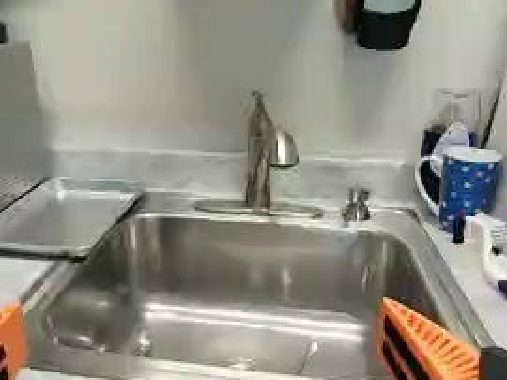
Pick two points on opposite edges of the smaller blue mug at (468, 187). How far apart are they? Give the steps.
Actual size ≈ 12.0 cm
Endpoints: (447, 149), (480, 210)
Apparent size = √((480 − 447)² + (210 − 149)²) = 69 px
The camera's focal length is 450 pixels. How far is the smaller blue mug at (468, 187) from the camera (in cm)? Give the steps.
Depth = focal length × actual size ÷ apparent size = 450 × 12.0 ÷ 69 = 78.3 cm
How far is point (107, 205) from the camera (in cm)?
95.4
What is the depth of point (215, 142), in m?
1.00
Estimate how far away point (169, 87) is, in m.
0.97
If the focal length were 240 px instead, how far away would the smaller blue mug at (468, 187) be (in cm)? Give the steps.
Depth = focal length × actual size ÷ apparent size = 240 × 12.0 ÷ 69 = 41.7 cm
